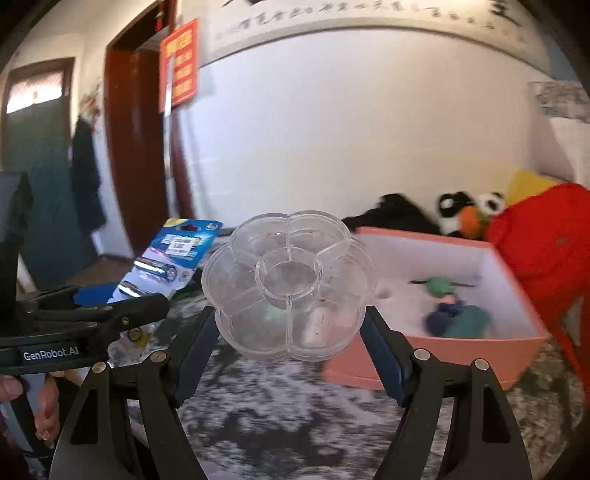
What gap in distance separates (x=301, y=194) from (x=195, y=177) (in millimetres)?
596

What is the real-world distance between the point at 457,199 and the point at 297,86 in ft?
2.483

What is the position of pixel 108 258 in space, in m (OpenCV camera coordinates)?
(-2.103, 0.090, 1.973)

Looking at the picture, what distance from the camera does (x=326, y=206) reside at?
949mm

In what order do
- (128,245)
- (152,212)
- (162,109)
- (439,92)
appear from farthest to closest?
(128,245)
(152,212)
(162,109)
(439,92)

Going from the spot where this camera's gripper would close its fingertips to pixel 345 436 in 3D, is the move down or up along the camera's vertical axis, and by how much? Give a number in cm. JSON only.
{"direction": "down", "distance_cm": 21.2}

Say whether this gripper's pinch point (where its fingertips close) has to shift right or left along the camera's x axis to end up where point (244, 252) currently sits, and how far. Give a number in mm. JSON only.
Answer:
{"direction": "left", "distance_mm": 27}

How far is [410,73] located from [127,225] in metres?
2.175

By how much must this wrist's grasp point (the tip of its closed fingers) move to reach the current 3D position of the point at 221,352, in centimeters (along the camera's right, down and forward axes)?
(-13.0, 15.1, 24.6)

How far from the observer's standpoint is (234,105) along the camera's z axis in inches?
34.02

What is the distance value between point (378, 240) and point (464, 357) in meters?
0.347

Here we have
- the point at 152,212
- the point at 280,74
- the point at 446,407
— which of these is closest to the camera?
the point at 446,407

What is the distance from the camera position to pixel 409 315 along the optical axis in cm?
41.3

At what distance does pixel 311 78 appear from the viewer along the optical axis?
722mm

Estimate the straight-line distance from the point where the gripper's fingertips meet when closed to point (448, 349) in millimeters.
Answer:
250

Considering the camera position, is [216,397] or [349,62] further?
[349,62]

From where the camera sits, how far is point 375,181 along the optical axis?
0.835 m

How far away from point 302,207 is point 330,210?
123mm

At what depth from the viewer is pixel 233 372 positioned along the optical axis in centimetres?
33.4

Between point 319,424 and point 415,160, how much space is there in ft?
2.928

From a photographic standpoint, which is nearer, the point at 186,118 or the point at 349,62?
the point at 349,62

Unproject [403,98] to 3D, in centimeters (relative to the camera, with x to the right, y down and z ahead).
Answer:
(43.2, -58.4, 64.4)

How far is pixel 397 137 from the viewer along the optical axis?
727mm

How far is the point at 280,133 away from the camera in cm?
87.1

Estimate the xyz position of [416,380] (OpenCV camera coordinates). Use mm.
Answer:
(44, 46, 62)

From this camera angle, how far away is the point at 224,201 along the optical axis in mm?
1104

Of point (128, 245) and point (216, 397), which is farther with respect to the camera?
point (128, 245)
